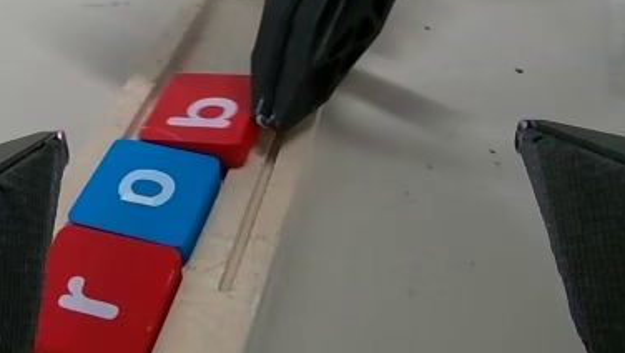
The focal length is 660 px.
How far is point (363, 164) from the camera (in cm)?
18.8
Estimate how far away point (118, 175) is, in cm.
16.9
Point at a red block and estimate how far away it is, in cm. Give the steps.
Position in the image: (200, 114)
Edge pixels: (160, 96), (257, 128)
Apparent size = √((257 − 160)² + (128 − 96)²) = 102 px
True size ≈ 3.1 cm
Depth = focal length × true size / apparent size = 660 × 3.1 / 102 = 20.1 cm
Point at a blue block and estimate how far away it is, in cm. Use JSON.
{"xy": [148, 192], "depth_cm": 16.4}
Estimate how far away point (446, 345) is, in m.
0.144
